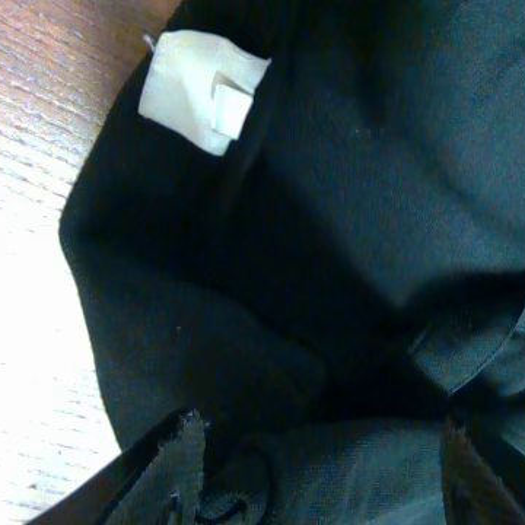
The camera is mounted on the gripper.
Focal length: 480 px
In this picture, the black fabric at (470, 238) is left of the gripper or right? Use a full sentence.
In this image, the black fabric at (470, 238) sits on the gripper's right.

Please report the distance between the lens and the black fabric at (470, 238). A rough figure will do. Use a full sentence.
The distance between the lens and the black fabric at (470, 238) is 0.18m.

